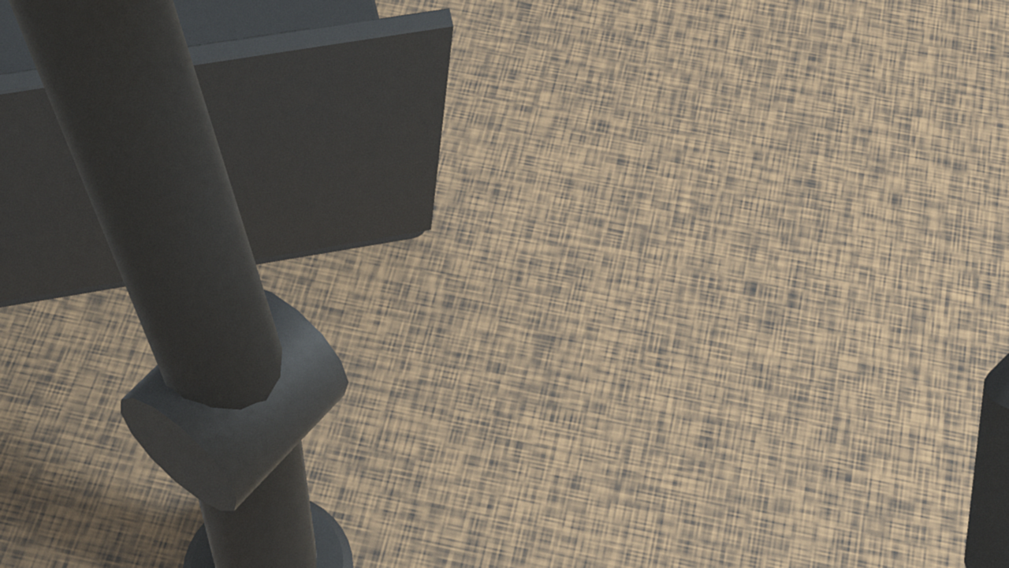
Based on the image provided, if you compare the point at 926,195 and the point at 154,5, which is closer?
the point at 154,5

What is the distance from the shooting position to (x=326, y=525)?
0.77 m

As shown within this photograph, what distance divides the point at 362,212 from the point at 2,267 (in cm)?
16.5

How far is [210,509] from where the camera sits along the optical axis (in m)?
0.68

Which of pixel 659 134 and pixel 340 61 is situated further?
pixel 659 134

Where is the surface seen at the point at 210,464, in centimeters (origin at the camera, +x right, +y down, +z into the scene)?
(-9.9, 6.1, 60.8)

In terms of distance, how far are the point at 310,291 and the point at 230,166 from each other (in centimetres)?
12.0

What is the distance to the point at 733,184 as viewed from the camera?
3.009ft

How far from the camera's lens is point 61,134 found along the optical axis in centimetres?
70.8

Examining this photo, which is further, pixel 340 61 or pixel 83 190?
pixel 83 190

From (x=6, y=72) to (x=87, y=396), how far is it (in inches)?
7.65

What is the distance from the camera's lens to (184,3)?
95.7 centimetres

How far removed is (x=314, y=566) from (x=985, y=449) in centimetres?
45.8

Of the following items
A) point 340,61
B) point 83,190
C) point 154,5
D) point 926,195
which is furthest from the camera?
point 926,195

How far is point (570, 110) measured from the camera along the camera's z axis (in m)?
0.94

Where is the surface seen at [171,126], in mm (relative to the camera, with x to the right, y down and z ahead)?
(-94, -44, 509)

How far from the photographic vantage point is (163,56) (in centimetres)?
49.4

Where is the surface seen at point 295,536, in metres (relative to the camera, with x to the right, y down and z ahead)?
(-0.082, 0.098, 0.703)

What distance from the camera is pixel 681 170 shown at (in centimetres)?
92.1

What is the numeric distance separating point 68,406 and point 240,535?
0.607ft

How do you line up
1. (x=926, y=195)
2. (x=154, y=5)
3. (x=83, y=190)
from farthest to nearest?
(x=926, y=195) > (x=83, y=190) > (x=154, y=5)

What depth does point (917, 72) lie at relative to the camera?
962 mm

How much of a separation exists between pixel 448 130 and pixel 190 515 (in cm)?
24.7
